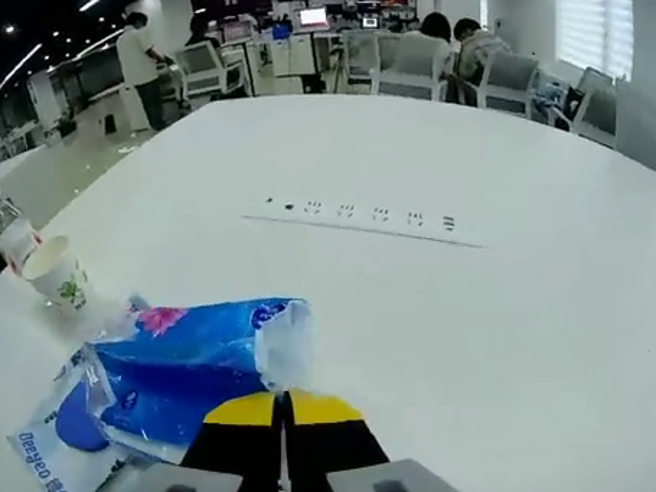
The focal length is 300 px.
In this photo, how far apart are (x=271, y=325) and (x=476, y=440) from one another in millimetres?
183

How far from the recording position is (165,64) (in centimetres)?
260.3

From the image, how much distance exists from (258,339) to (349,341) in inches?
5.73

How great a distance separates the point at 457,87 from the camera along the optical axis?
1.978 meters

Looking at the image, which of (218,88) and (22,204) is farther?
(218,88)

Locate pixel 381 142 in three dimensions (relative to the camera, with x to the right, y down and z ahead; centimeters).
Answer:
(10.6, -19.8, 55.5)

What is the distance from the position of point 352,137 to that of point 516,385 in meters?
0.508

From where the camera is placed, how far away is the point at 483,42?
1.634 meters

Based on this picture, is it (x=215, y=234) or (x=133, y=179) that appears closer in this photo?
(x=215, y=234)

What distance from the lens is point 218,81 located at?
2391 mm

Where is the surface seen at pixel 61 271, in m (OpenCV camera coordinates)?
(-0.269, 0.023, 0.221)

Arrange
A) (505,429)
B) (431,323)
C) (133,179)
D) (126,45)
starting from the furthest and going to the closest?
1. (126,45)
2. (133,179)
3. (431,323)
4. (505,429)

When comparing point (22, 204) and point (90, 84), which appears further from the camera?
point (90, 84)

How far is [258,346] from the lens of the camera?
0.115m

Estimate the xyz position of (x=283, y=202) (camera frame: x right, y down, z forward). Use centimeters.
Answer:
(-6.0, -6.0, 41.1)

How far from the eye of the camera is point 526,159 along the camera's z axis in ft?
1.691

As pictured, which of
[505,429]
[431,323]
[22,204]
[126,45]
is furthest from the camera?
[126,45]

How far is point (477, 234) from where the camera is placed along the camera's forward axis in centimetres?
34.6

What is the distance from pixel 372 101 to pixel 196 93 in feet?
7.993

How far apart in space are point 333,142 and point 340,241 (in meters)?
0.290

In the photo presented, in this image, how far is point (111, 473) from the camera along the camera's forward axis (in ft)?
0.448

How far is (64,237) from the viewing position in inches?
9.92

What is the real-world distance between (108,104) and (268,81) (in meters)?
2.720
